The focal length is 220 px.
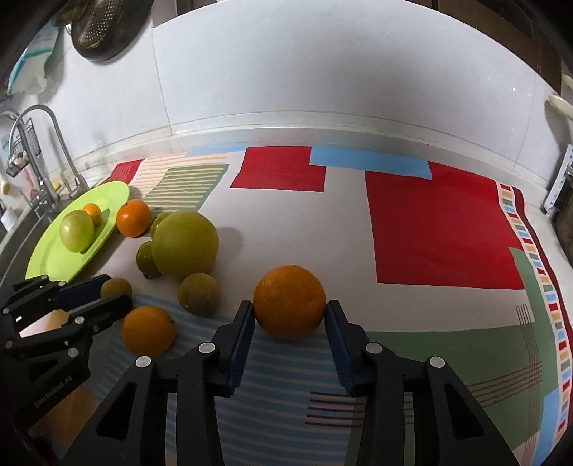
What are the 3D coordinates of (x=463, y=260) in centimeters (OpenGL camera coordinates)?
(15.6, -1.2, -15.3)

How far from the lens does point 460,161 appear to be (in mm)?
228

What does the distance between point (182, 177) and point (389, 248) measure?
0.864 ft

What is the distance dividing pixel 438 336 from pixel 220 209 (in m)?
0.220

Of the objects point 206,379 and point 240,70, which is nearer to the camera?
point 206,379

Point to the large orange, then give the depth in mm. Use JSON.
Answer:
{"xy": [290, 301], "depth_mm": 108}

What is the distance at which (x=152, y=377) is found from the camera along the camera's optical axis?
0.057 m

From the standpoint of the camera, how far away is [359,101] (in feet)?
0.753

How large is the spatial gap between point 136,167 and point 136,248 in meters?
0.218

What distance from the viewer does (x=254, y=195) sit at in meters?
0.225

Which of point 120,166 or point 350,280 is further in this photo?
point 120,166

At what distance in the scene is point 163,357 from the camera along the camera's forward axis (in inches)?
4.49

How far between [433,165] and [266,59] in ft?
0.844

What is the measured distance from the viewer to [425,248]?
165mm

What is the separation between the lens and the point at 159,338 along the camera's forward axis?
4.18 inches

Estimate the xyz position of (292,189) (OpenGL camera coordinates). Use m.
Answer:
(0.003, 0.061, -0.228)

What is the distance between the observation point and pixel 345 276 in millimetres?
154

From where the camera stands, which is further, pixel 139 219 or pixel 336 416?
pixel 139 219
